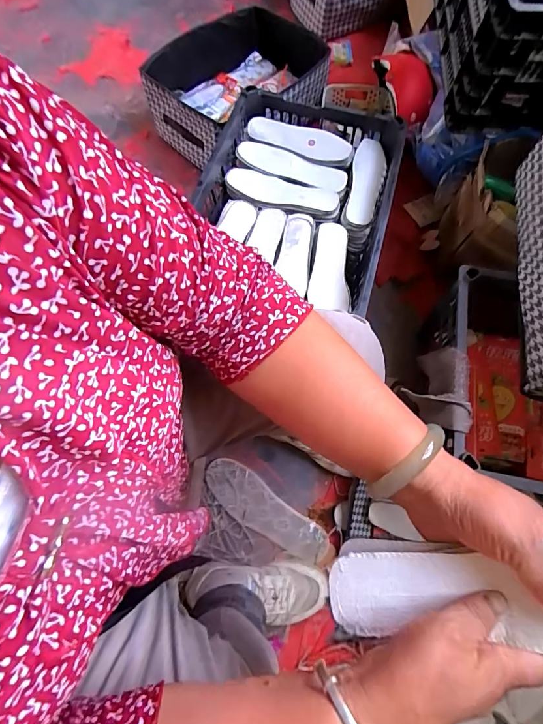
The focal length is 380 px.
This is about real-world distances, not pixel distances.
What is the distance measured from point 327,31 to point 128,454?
1.62 metres

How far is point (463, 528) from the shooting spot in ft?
0.85

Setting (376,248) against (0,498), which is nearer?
(0,498)

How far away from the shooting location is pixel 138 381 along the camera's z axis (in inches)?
10.02

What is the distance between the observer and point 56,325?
0.20m

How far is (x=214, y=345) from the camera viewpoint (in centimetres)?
30.3

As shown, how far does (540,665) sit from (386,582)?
0.10 m

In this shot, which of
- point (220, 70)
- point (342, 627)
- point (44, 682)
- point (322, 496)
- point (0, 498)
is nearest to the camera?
point (0, 498)

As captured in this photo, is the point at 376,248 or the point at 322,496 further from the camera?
the point at 322,496

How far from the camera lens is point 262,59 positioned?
110.9cm

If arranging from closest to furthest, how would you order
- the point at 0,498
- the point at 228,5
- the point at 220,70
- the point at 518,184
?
the point at 0,498 → the point at 518,184 → the point at 220,70 → the point at 228,5

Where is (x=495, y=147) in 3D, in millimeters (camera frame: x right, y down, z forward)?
(456, -438, 704)

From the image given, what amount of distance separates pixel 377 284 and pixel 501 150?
373 millimetres

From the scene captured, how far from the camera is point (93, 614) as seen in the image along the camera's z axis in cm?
25.7

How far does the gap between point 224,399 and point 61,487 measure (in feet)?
0.60

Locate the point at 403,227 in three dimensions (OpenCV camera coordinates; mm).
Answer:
(350, -360, 951)

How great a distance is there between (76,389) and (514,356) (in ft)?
2.58

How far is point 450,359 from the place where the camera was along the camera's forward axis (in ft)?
1.88

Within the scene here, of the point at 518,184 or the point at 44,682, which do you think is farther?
the point at 518,184

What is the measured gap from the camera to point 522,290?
0.56m

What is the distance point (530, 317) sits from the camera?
52.8 centimetres

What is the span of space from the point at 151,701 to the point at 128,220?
0.31 meters

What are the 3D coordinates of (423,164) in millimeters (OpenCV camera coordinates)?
(380, -493, 878)
